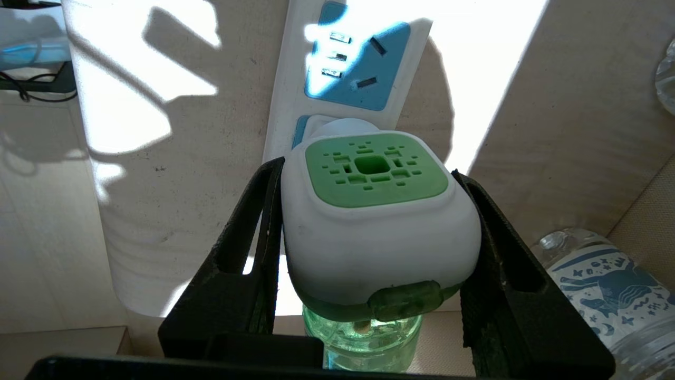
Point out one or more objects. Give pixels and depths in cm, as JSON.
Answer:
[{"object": "power strip", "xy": [295, 78], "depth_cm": 15.9}]

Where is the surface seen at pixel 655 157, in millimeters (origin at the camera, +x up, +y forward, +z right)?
(24, 236, 222)

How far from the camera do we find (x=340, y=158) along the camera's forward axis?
0.100 m

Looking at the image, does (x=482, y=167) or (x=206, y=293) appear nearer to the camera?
(x=206, y=293)

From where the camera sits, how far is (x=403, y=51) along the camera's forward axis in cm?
15.9

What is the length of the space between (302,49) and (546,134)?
0.155m

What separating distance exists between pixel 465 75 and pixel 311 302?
142 millimetres

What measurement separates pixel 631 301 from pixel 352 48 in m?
0.218

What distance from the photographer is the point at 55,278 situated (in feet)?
3.770

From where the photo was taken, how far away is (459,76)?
0.172 m

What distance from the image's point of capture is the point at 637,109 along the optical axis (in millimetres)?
209

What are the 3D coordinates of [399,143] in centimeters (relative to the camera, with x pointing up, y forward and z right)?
(1.5, 10.5, 1.9)

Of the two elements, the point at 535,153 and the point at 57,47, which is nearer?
the point at 535,153

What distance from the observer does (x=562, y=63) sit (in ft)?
0.593

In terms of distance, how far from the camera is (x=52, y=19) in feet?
1.879

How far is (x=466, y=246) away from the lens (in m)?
0.084

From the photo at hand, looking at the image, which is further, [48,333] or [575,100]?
[48,333]

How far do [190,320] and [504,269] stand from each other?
0.242 feet
